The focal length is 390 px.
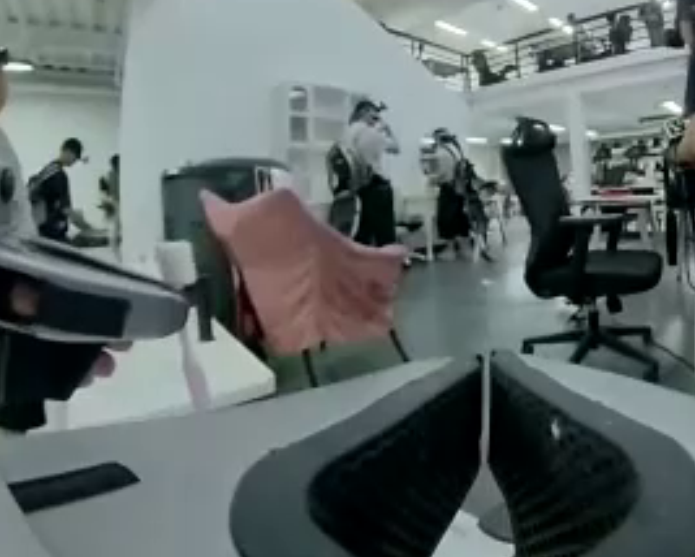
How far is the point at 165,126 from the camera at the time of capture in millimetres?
2692

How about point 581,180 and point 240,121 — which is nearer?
point 240,121

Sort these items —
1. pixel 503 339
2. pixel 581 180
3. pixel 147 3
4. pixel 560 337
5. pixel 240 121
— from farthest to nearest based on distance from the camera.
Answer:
pixel 581 180, pixel 240 121, pixel 147 3, pixel 503 339, pixel 560 337

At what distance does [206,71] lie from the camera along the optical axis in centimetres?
292.7

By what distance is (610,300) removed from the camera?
56.56 inches

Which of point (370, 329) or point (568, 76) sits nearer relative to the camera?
point (370, 329)

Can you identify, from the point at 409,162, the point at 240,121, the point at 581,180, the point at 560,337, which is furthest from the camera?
the point at 581,180

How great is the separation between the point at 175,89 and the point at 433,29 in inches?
247.04

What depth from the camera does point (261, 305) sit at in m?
1.558

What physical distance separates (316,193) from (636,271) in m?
2.962

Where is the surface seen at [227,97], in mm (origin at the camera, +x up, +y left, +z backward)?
(1394, 1043, -3086)

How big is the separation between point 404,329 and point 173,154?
6.556ft

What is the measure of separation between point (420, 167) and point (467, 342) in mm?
2972

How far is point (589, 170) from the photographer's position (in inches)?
198.54

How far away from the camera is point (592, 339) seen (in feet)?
4.940

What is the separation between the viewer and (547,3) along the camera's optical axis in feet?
17.128

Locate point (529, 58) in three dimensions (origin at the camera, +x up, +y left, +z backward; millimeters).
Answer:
(3851, -3072, -5671)

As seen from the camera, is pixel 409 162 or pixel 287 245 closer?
pixel 287 245

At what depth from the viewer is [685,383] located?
1.206 meters

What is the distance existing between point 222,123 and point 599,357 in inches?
120.97

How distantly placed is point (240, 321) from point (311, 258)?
461 millimetres

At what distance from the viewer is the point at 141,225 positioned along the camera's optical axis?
2.608 meters

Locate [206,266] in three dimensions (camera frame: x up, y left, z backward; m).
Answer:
(0.045, 0.776, -2.289)
